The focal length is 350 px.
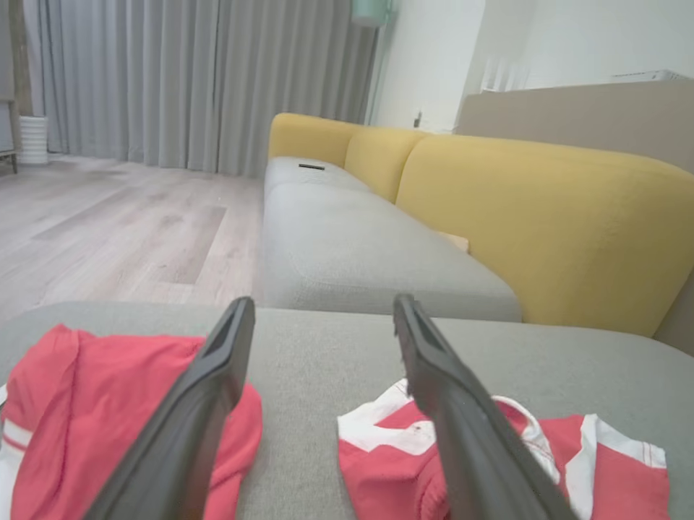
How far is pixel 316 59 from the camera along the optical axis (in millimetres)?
3506

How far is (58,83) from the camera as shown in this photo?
9.914ft

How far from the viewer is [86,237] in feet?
4.887

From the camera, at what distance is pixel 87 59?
3.026 metres

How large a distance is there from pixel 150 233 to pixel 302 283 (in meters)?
1.329

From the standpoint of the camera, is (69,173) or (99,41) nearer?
(69,173)

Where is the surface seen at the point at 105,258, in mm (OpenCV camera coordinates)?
(-968, -9, 1341)

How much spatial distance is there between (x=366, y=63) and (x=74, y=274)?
337.9 cm

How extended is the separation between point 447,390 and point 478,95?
203.0cm

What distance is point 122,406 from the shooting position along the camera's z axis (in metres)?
0.224

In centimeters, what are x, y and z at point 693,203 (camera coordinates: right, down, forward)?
(71.3, -11.7, 74.6)

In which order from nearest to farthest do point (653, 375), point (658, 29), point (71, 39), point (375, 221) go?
point (653, 375)
point (375, 221)
point (658, 29)
point (71, 39)

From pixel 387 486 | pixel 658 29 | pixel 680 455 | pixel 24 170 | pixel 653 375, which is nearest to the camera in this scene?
pixel 387 486

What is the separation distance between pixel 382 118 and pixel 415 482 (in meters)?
3.278

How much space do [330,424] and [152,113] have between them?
152.30 inches

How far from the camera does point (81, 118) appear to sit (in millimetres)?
3171

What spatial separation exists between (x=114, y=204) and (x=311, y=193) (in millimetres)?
1394

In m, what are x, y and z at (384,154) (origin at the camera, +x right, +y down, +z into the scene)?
(0.206, -0.594, 2.026)

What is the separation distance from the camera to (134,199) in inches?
86.62

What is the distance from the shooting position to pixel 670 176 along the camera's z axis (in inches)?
29.11

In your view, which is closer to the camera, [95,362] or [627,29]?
[95,362]

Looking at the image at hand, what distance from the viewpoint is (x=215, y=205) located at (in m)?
2.380

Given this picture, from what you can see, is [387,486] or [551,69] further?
[551,69]
